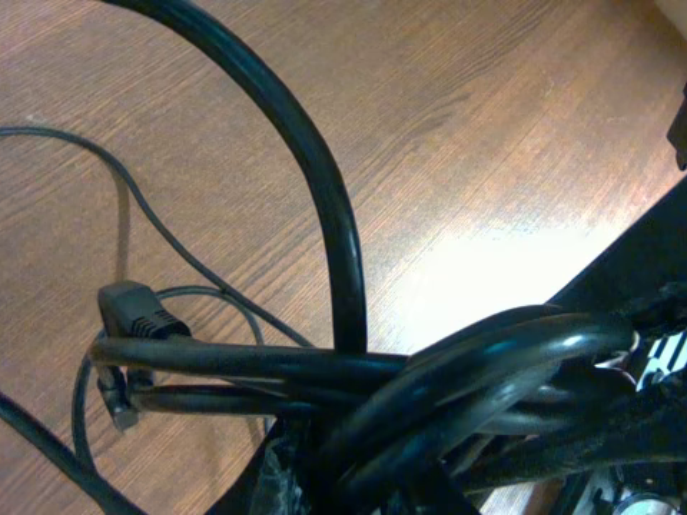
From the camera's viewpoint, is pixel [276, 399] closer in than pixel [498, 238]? Yes.
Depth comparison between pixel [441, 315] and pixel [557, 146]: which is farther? Pixel [557, 146] is the more distant one.
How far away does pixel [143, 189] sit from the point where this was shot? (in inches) Its depth is about 14.7 inches.
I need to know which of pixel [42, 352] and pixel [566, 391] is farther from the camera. Pixel [42, 352] lies farther out.
